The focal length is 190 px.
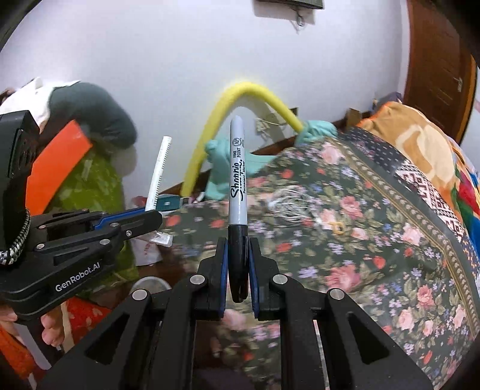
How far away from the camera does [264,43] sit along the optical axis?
2.156 ft

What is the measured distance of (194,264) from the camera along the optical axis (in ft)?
0.884

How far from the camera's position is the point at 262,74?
780mm

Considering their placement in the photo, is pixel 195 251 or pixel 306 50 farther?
pixel 306 50

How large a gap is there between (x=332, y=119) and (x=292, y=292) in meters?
1.549

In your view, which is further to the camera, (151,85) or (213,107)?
(213,107)

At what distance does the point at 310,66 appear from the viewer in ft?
2.743

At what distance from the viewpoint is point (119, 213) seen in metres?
0.140

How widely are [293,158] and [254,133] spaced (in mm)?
675

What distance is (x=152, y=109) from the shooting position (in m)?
0.677

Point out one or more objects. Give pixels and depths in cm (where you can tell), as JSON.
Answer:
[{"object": "Sharpie marker", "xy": [238, 177], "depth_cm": 13.1}, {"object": "small yellow ring", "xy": [338, 226]}, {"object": "floral bedspread", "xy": [376, 240], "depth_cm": 25.8}]

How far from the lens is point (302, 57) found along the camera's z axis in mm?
772

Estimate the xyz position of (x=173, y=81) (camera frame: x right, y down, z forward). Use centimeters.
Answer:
(-25.5, -49.1, 63.9)

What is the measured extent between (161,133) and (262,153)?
2.054ft

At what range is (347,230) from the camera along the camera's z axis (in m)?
0.292

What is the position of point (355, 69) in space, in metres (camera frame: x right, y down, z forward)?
(0.955, -1.015, 0.956)

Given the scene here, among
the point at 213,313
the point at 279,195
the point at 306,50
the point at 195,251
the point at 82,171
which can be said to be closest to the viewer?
the point at 213,313

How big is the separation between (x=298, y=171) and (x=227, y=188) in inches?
19.35
